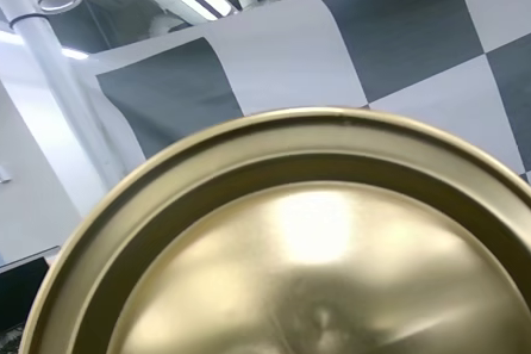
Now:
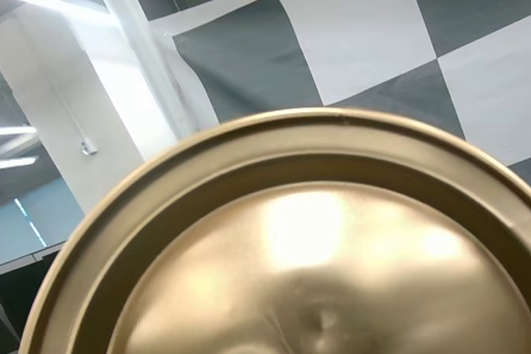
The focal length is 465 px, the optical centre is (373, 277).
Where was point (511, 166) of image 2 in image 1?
hidden
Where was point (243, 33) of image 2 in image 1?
[172, 75]
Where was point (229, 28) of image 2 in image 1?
[157, 69]
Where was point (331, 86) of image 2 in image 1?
hidden
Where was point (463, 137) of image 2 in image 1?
hidden
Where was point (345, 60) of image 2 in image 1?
[278, 104]
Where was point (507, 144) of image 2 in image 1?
hidden
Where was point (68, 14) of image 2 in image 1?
out of view
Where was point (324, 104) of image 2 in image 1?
hidden
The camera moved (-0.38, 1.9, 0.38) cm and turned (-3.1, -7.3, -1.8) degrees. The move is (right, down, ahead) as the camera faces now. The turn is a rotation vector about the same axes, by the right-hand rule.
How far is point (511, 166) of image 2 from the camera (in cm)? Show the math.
Match in image 1: hidden, so can't triangulate
Depth by eye ≈ 58.8 cm
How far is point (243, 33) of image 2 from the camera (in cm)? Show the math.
Match in image 1: (172, 75)
Lens distortion: small
With the camera's turn undone = (172, 75) rotated by (3.1, 7.3, 1.8) degrees = (242, 49)
Parallax in y = 49 - 33 = 16 px
Pixels from centre = 49 - 277 = -228 px
Depth = (focal length * move down - pixels from centre * move ahead) / parallax = (465 * 1.9 - (-228) * 0.38) / 16 = (883.5 - (-86.64)) / 16 = 970.14 / 16 = 60.6 cm
